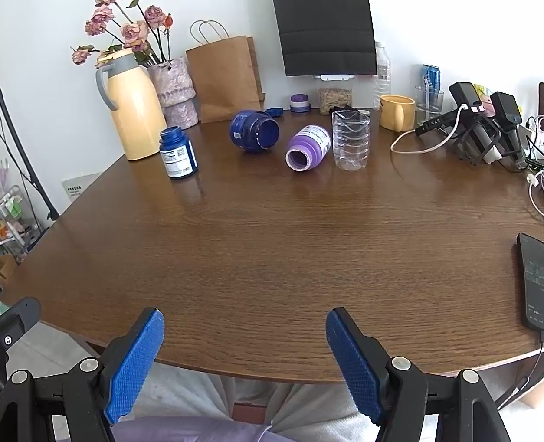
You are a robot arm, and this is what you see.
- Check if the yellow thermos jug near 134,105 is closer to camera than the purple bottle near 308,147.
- nope
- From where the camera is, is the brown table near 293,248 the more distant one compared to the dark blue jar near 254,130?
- nope
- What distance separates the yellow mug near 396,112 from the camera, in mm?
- About 538 mm.
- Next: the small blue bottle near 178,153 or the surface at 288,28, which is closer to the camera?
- The small blue bottle near 178,153 sits closer.
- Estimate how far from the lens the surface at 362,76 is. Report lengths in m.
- Around 0.683 m.
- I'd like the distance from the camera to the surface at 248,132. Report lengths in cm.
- Estimated at 49.9 cm.
